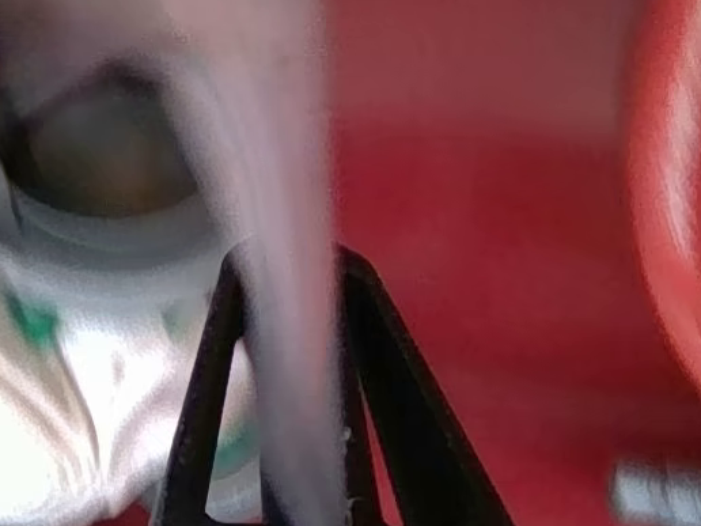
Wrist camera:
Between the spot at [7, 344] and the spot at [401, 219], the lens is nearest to the spot at [7, 344].
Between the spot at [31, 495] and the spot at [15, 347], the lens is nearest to the spot at [15, 347].
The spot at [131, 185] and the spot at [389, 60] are 9.6 cm apart.
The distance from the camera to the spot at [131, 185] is 27.2 cm.
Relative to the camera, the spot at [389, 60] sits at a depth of 30.3 cm.
